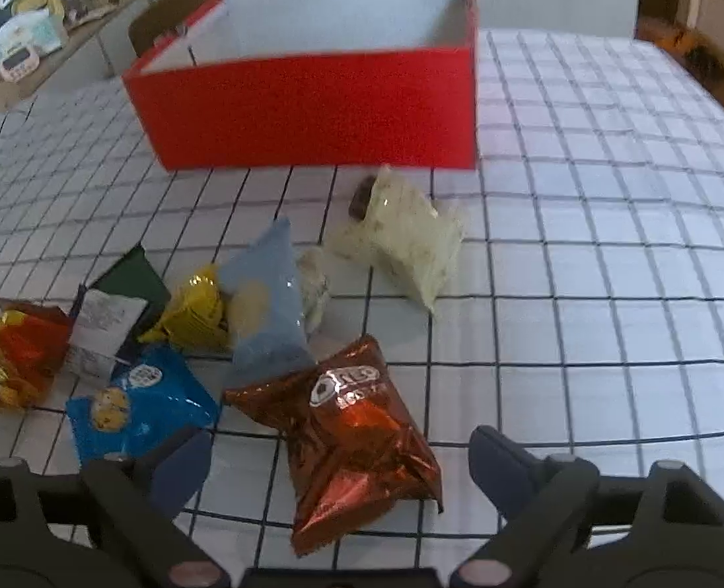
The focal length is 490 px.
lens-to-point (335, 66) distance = 12.1 inches
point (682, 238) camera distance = 11.9 inches
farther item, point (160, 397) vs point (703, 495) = point (160, 397)
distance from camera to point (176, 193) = 15.8 inches
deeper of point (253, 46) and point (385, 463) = point (253, 46)
